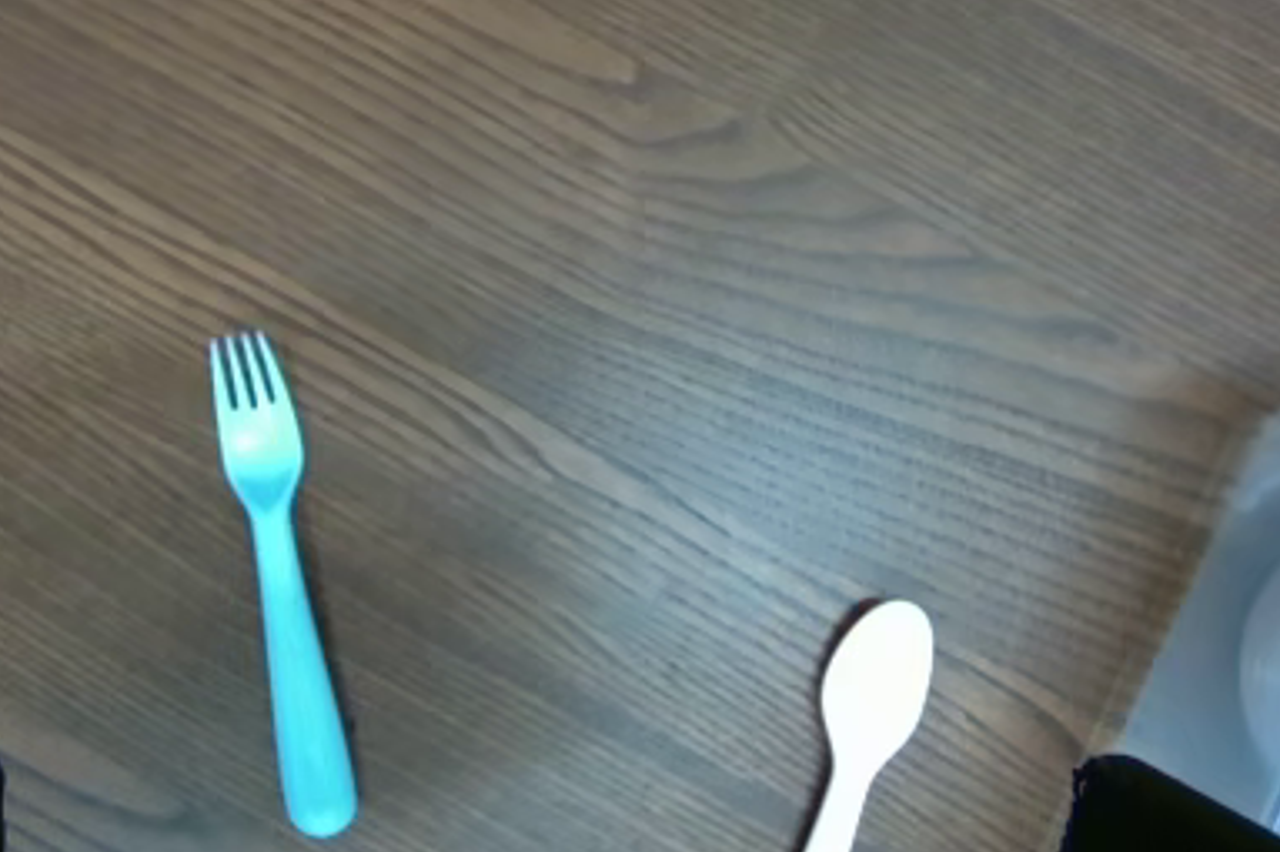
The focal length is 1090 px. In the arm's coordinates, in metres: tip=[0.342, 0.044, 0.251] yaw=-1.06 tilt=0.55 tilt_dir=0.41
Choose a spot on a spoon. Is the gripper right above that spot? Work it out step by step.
Spoon: pixel (877, 676)
Where the gripper would land: (485, 584)
Offset right in the picture ≈ 0.125 m
Offset up in the picture ≈ -0.028 m
Picture right, in the arm's axes = (cos(yaw), sin(yaw)) = (cos(-1.06), sin(-1.06)) = (0.489, -0.872)
Picture up, in the arm's axes = (-sin(yaw), cos(yaw)) = (0.872, 0.489)
Move = offset right × picture right + offset up × picture up = 0.125 × (0.489, -0.872) + (-0.028) × (0.872, 0.489) = (0.037, -0.123) m
New position = tip + move = (0.342, 0.044) + (0.037, -0.123) = (0.379, -0.079) m
Distance to move = √(0.037² + (-0.123)²) = 0.128 m
Lined up (within 0.02 m)? 0.128 ≥ 0.02, so no
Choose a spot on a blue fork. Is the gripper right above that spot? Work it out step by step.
Blue fork: pixel (252, 402)
Where the gripper would land: (485, 584)
Offset right in the picture ≈ -0.075 m
Offset up in the picture ≈ 0.057 m
Picture right, in the arm's axes = (cos(yaw), sin(yaw)) = (cos(-1.06), sin(-1.06)) = (0.489, -0.872)
Picture up, in the arm's axes = (-sin(yaw), cos(yaw)) = (0.872, 0.489)
Move = offset right × picture right + offset up × picture up = -0.075 × (0.489, -0.872) + 0.057 × (0.872, 0.489) = (0.013, 0.093) m
New position = tip + move = (0.342, 0.044) + (0.013, 0.093) = (0.355, 0.137) m
Distance to move = √(0.013² + 0.093²) = 0.094 m
Lined up (within 0.02 m)? 0.094 ≥ 0.02, so no
